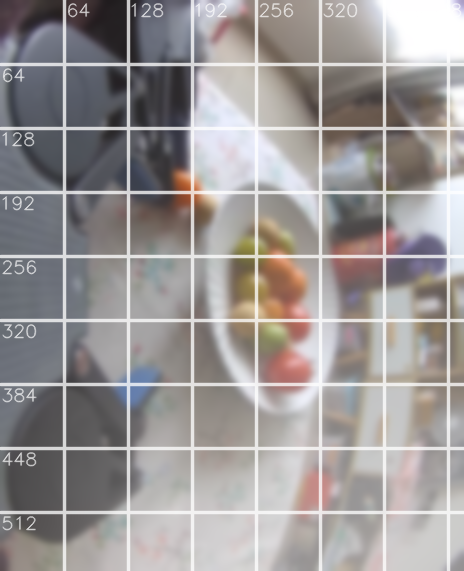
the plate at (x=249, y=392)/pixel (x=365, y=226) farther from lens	pixel (x=365, y=226)
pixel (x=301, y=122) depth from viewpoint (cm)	145.7
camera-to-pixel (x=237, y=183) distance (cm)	27.4
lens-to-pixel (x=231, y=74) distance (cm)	96.6
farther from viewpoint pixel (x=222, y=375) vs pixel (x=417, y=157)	pixel (x=417, y=157)
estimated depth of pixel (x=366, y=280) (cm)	120.4
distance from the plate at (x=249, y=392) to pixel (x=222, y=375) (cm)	4.3
